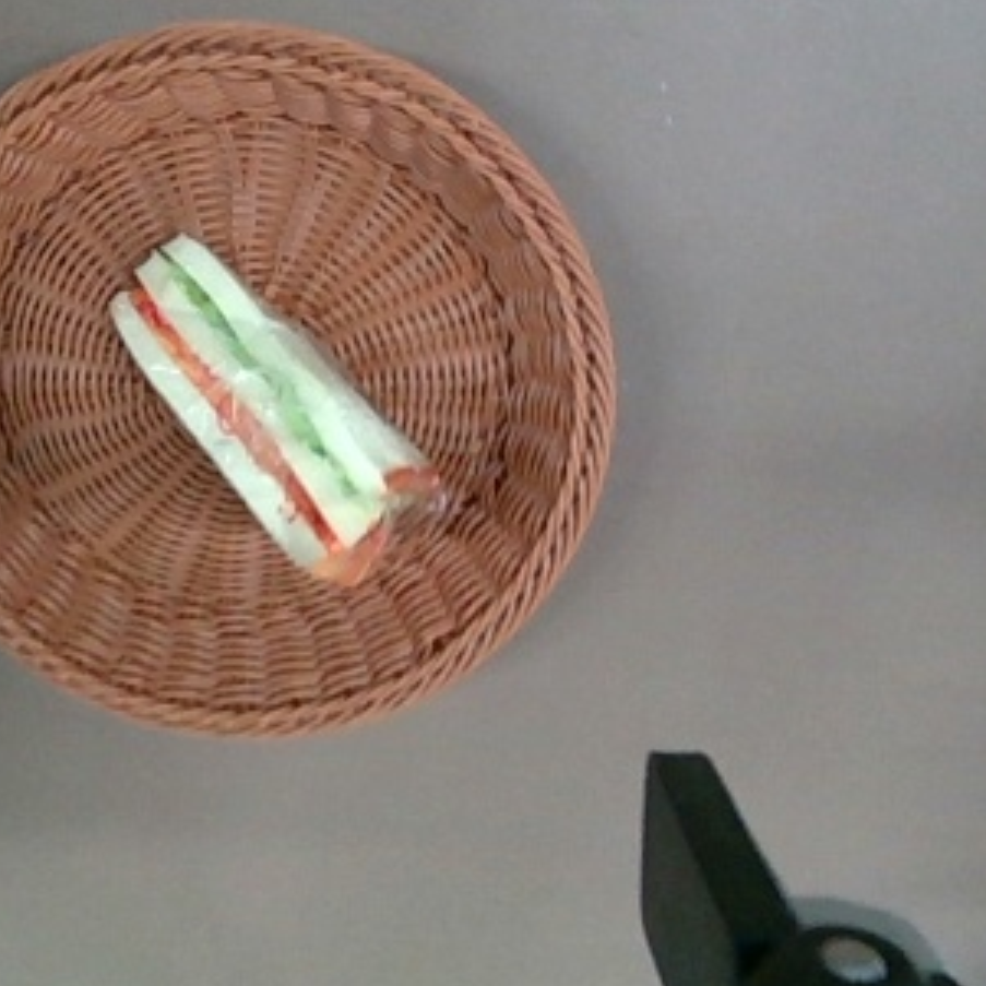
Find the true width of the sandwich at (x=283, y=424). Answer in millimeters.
Close to 57 mm.
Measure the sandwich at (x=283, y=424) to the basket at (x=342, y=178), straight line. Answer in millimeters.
Roughly 117 mm.
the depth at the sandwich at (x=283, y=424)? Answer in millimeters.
Depth: 453 mm.
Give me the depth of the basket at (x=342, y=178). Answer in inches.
I'd say 20.3 in.
